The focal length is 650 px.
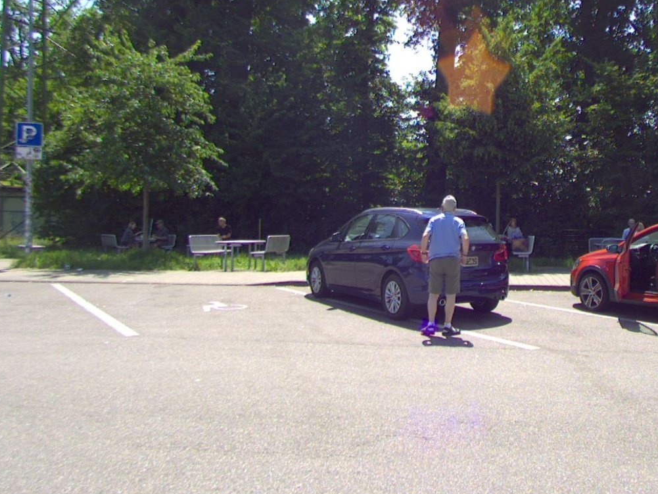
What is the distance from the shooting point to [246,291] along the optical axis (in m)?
12.6

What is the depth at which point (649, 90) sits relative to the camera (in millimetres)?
23286

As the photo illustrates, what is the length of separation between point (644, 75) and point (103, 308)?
2256 centimetres

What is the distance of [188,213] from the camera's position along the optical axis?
100 ft

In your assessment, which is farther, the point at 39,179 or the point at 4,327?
the point at 39,179

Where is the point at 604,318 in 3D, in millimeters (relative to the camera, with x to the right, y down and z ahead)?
(3967, 997, 9014)

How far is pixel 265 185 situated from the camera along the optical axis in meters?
27.2

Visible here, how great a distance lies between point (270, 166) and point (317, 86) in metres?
6.44

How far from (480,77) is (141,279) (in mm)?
10315

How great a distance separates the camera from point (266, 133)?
1051 inches

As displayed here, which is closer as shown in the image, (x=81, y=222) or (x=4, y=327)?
(x=4, y=327)

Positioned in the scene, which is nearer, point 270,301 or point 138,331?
point 138,331

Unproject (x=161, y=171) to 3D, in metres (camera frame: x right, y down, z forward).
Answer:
(-4.47, -2.00, 18.46)

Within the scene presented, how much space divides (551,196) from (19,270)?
1764 centimetres

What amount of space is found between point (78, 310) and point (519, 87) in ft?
41.6

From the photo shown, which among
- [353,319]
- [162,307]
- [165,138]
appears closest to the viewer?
[353,319]

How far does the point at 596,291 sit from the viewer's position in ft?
32.4

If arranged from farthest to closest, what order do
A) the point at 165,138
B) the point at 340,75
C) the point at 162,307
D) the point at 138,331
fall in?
the point at 340,75 > the point at 165,138 > the point at 162,307 > the point at 138,331

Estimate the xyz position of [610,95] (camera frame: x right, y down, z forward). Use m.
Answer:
(10.87, -5.62, 23.78)

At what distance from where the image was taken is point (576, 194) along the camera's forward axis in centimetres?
2450

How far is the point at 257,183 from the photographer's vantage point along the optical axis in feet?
87.8

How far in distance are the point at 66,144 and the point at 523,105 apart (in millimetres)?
22990

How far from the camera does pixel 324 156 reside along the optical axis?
26468mm
